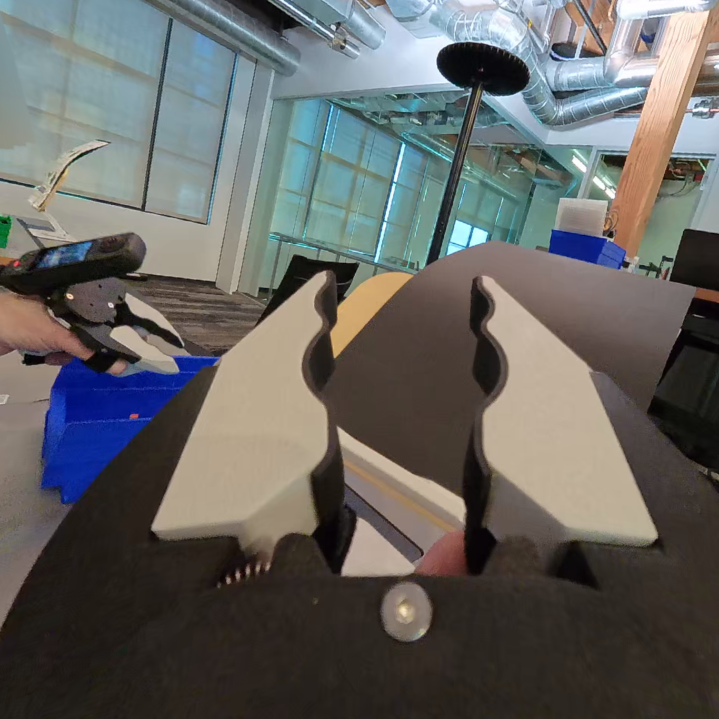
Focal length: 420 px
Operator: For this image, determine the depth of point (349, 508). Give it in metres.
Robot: 0.595
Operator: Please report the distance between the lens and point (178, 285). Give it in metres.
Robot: 5.191
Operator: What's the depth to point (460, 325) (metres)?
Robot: 0.452
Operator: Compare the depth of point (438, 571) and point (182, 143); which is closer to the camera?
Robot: point (438, 571)
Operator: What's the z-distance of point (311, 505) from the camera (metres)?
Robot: 0.074
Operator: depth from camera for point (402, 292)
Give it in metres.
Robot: 0.508
